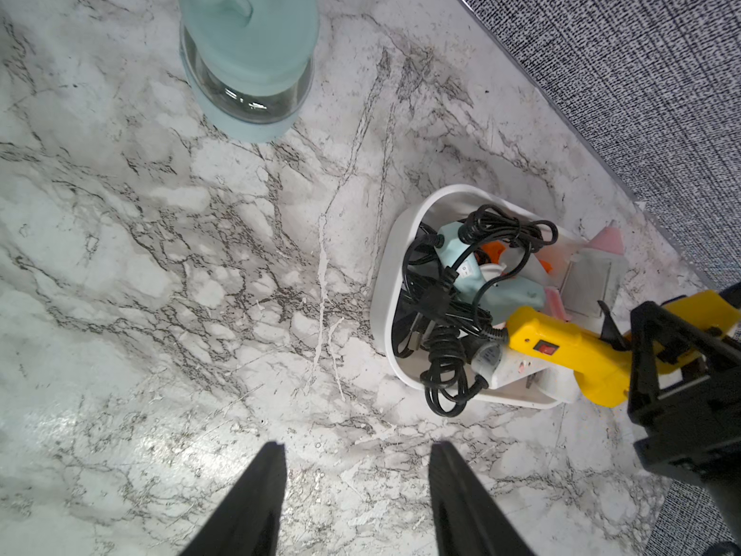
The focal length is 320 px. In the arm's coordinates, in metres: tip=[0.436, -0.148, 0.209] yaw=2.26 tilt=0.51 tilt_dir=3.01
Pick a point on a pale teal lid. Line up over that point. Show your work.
Pale teal lid: at (252, 25)
Going straight down, the gripper lands at: (265, 309)
Error right in the image ≈ -0.014 m
Error up in the image ≈ 0.155 m
Image right, in the arm's axes = (cos(yaw), sin(yaw)) = (cos(2.26), sin(2.26)) = (-0.636, 0.772)
Image up, in the arm's axes = (-sin(yaw), cos(yaw)) = (-0.772, -0.636)
Move = error right × image right + error up × image up = -0.014 × (-0.636, 0.772) + 0.155 × (-0.772, -0.636) = (-0.111, -0.109) m
New position = tip + move = (0.436, -0.148) + (-0.111, -0.109) = (0.325, -0.257) m
Distance to move = √((-0.111)² + (-0.109)²) = 0.156 m
Lined up already (within 0.02 m)? 0.156 ≥ 0.02, so no
